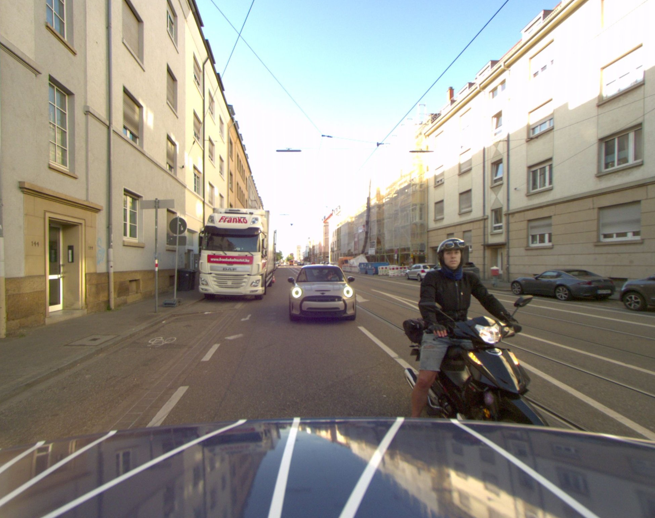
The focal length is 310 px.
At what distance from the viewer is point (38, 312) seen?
19.2ft

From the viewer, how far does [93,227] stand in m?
7.82

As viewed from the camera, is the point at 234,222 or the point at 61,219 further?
the point at 234,222

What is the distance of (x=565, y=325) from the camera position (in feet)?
27.7

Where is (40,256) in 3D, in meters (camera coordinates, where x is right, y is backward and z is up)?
(-6.23, -5.99, 0.06)

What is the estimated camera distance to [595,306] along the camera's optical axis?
12414mm

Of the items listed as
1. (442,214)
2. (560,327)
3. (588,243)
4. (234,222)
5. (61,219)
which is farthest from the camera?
(442,214)

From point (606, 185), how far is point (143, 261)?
20.4 m

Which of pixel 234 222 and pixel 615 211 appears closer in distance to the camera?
pixel 234 222

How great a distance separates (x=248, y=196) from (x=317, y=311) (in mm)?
41232

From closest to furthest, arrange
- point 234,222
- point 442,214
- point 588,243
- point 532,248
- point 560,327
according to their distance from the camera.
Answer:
point 560,327
point 234,222
point 588,243
point 532,248
point 442,214

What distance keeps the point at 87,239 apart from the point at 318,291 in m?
6.30

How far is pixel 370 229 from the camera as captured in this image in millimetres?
52882

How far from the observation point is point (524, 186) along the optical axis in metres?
20.2

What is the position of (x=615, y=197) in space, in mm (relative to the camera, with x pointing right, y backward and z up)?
(12616, -15123, 2721)

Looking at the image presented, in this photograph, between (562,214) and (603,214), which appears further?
(562,214)

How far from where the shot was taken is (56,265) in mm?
7021

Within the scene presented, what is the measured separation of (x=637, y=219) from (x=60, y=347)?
20.4 m

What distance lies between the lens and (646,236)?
45.7 ft

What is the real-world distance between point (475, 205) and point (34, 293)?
26282 millimetres

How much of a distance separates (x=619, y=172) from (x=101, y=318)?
68.4 ft

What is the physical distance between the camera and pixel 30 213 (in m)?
5.74

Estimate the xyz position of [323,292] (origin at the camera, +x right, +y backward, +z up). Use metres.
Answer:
(-0.16, -7.58, -0.84)
